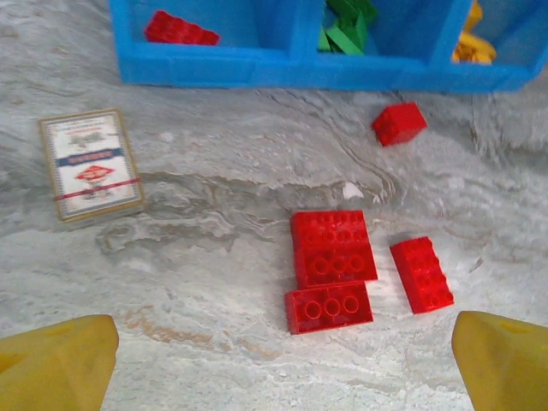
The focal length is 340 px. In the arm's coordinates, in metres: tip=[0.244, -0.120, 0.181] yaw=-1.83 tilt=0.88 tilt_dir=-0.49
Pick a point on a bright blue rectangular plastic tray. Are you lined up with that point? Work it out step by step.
Bright blue rectangular plastic tray: pixel (284, 51)
Spot straight below the gripper: (220, 343)
Gap right in the picture ≈ 0.034 m
Gap up in the picture ≈ 0.240 m
Picture right, in the arm's axes = (cos(yaw), sin(yaw)) = (cos(-1.83), sin(-1.83)) = (-0.256, -0.967)
Picture up, in the arm's axes = (-sin(yaw), cos(yaw)) = (0.967, -0.256)
Move = gap right * picture right + gap up * picture up = 0.034 * (-0.256, -0.967) + 0.240 * (0.967, -0.256) = (0.223, -0.094) m
Target = tip + move = (0.244, -0.120) + (0.223, -0.094) = (0.467, -0.214) m
Distance to move = sqrt(0.223^2 + (-0.094)^2) = 0.242 m
Lined up (within 0.02 m)? 0.242 >= 0.02, so no
